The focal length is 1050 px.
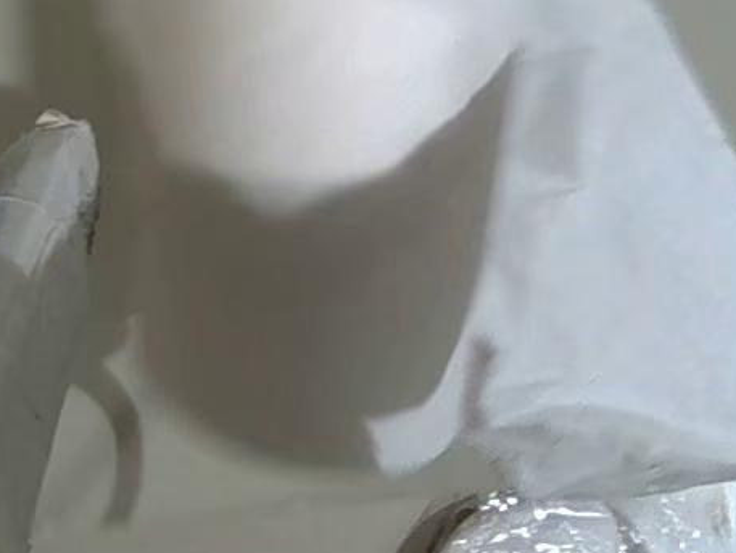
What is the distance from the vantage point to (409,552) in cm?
52.4

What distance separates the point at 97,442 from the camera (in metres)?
0.43

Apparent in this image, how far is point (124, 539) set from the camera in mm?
452

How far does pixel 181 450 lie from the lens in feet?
1.47

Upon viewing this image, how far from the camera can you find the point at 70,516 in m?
0.44

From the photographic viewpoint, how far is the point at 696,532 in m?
0.56

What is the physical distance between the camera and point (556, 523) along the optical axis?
20.11 inches
